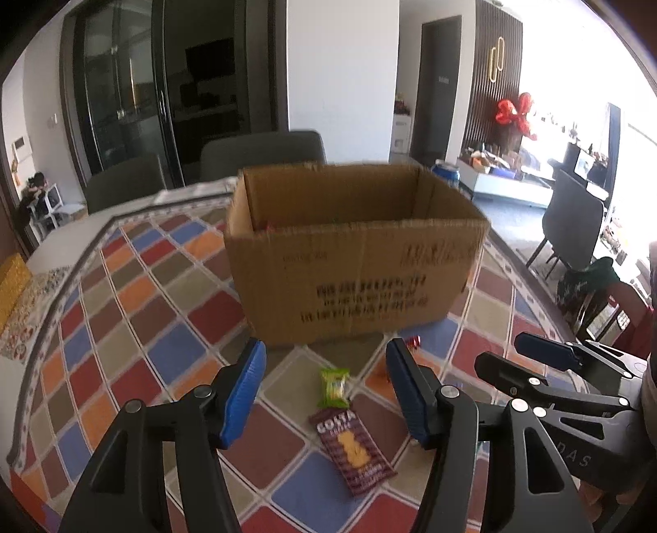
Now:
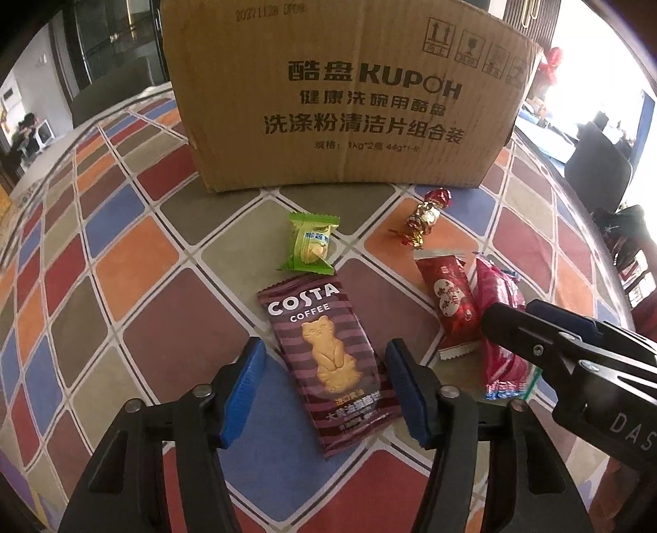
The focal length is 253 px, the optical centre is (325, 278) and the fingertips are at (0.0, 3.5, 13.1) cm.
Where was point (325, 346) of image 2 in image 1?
[350, 444]
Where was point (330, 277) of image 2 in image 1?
[348, 409]
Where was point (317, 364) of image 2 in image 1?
[347, 454]
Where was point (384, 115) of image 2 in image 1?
[375, 304]
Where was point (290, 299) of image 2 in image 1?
[329, 422]
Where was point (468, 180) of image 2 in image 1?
[437, 317]
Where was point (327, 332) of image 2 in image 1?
[351, 437]
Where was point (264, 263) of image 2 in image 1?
[307, 400]
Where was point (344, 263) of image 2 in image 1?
[354, 396]
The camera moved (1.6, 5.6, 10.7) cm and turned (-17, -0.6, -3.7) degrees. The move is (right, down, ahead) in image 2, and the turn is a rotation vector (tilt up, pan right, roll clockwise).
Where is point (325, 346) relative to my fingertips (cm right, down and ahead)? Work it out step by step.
In image 1: (350, 444)
Lens distortion: too large to triangulate
Depth: about 11.7 cm
Right of the camera = (x - centre x) * depth / focal length = (325 - 325) * 11.7 / 253 = 0.0 cm
Down from the camera = (y - centre y) * depth / focal length = (346 - 278) * 11.7 / 253 = 3.1 cm
From the fingertips = (right, down, depth) - fingertips = (0.0, 3.1, 11.7) - (0.0, 3.5, 13.1) = (0.0, -0.4, -1.4) cm
Is that point where the fingertips would close? yes
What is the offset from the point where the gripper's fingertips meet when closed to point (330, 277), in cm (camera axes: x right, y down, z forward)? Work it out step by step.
In image 1: (348, 409)
Lens distortion: too large to triangulate
Depth: about 13.7 cm
Right of the camera = (x - centre x) * depth / focal length = (330 - 325) * 13.7 / 253 = 0.3 cm
Down from the camera = (y - centre y) * depth / focal length = (277 - 278) * 13.7 / 253 = -0.1 cm
From the fingertips = (right, down, depth) - fingertips = (0.3, -0.1, 13.7) - (0.0, 3.5, 13.1) = (0.3, -3.6, 0.6) cm
Is that point where the fingertips would close? no
